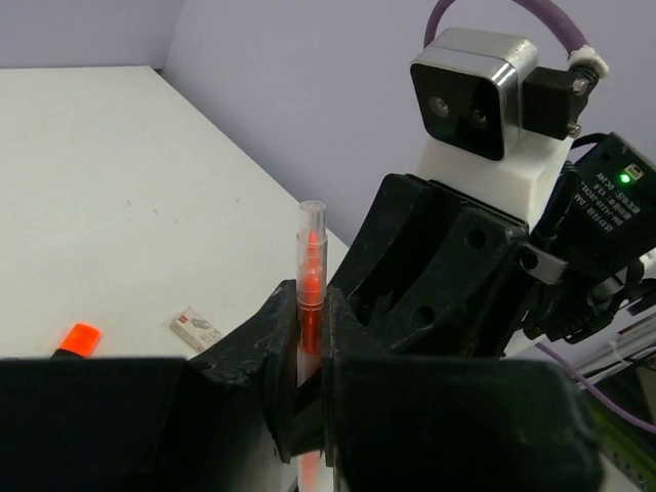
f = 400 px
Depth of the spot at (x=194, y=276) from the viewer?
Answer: 53.4 centimetres
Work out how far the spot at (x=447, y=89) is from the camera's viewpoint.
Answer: 15.6 centimetres
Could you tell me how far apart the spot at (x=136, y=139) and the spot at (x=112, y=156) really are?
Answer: 6.7 centimetres
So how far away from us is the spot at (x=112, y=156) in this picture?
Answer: 59.7 centimetres
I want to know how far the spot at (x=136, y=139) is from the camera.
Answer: 65.0 centimetres
